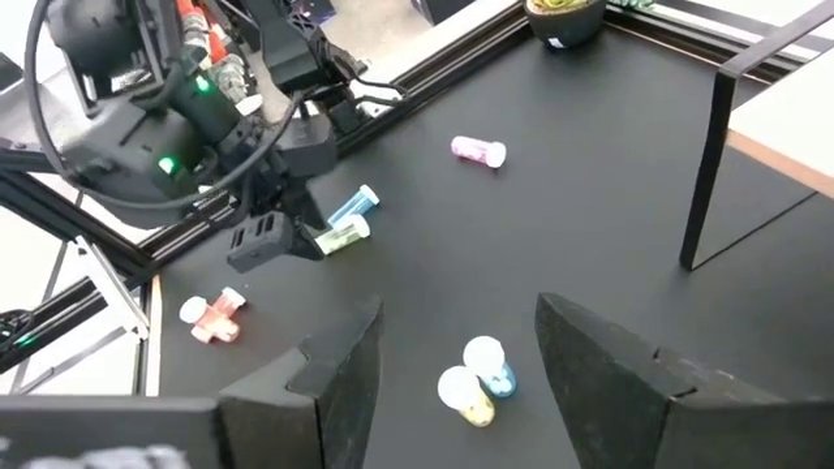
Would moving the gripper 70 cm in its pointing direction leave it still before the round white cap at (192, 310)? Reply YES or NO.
NO

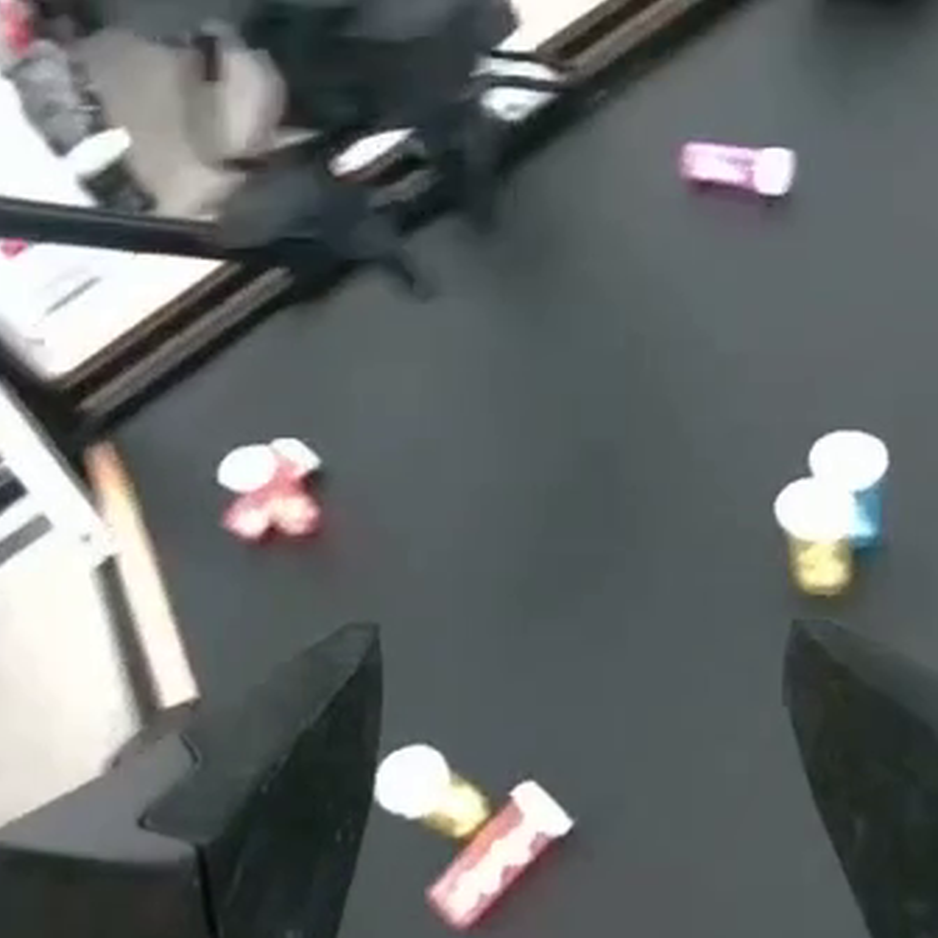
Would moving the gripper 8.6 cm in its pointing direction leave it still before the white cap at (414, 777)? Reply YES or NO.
YES

